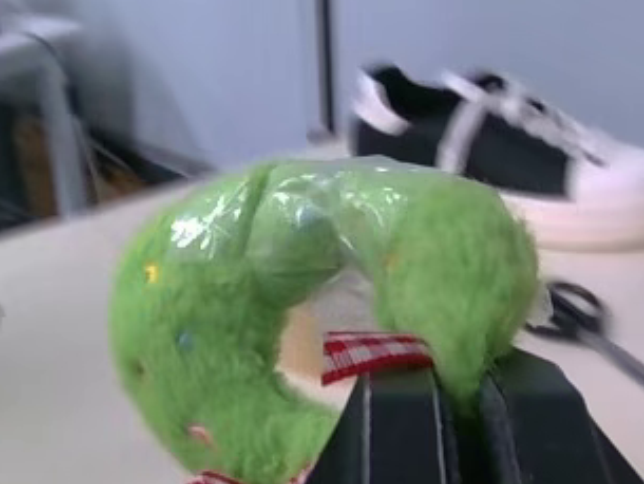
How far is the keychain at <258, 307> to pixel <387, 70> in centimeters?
Roughly 57.1 cm
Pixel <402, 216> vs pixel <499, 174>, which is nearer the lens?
Pixel <402, 216>
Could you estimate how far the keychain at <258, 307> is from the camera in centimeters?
Roughly 11.7 cm
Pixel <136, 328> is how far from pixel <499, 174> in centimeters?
Roughly 53.4 cm
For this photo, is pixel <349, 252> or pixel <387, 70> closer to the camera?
Pixel <349, 252>
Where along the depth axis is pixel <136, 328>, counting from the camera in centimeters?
Roughly 12.0 cm
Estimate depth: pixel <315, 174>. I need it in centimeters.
Roughly 11.7 cm
